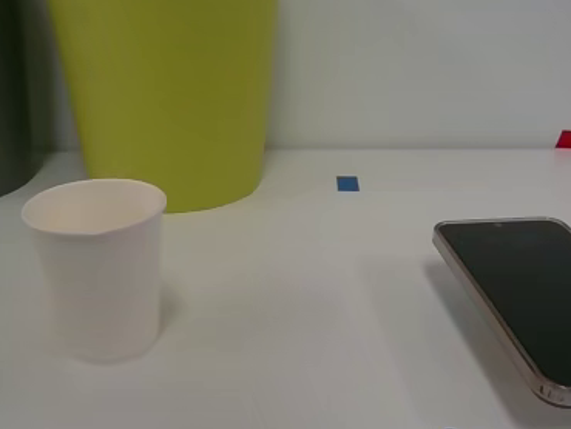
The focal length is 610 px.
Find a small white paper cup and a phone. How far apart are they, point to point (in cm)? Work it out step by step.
Small white paper cup: at (97, 270), depth ≈ 28.7 cm
Phone: at (523, 293), depth ≈ 30.1 cm
Difference in the image plane ≈ 21.0 cm
Depth difference = 30.1 − 28.7 = 1.4 cm
Straight-line distance = √(difference in the image plane² + depth difference²) = √(21.0² + 1.4²) = 21.0 cm
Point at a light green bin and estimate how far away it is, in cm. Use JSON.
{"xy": [161, 31], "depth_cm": 42.6}
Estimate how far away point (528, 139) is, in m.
0.621
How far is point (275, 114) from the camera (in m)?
0.630
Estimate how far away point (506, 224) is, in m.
0.371
